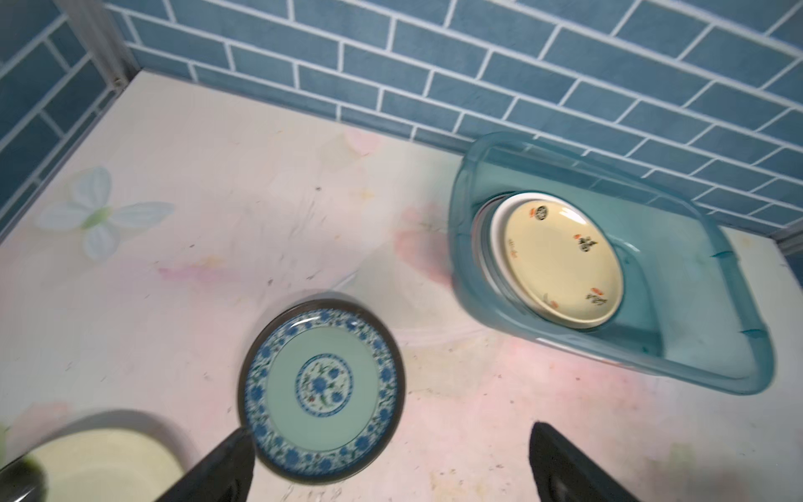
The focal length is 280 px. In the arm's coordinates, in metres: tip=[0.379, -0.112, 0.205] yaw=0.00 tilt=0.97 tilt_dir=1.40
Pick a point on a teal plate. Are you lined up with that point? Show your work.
Teal plate: pixel (322, 379)
Where the gripper would land if it went straight down: (343, 428)
Gap right in the image ≈ -0.024 m
Gap up in the image ≈ 0.040 m
Image right, in the arm's axes = (cos(yaw), sin(yaw)) = (cos(0.00), sin(0.00)) = (1.000, 0.000)
Image up, in the arm's axes = (-sin(yaw), cos(yaw)) = (0.000, 1.000)
Move = gap right × image right + gap up × image up = -0.024 × (1.000, 0.000) + 0.040 × (0.000, 1.000) = (-0.024, 0.040) m
Target = tip + move = (0.379, -0.112) + (-0.024, 0.040) = (0.355, -0.072) m
Length of the move = √((-0.024)² + 0.040²) = 0.047 m
Lined up (within 0.02 m)? 0.047 ≥ 0.02, so no
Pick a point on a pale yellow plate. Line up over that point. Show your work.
Pale yellow plate: pixel (556, 260)
Where the gripper would land if it went straight down: (343, 428)
Gap right in the image ≈ 0.251 m
Gap up in the image ≈ 0.174 m
Image right, in the arm's axes = (cos(yaw), sin(yaw)) = (cos(0.00), sin(0.00)) = (1.000, 0.000)
Image up, in the arm's axes = (-sin(yaw), cos(yaw)) = (0.000, 1.000)
Move = gap right × image right + gap up × image up = 0.251 × (1.000, 0.000) + 0.174 × (0.000, 1.000) = (0.251, 0.174) m
Target = tip + move = (0.379, -0.112) + (0.251, 0.174) = (0.630, 0.062) m
Length of the move = √(0.251² + 0.174²) = 0.305 m
Lined up before moving (within 0.02 m)? 0.305 ≥ 0.02, so no
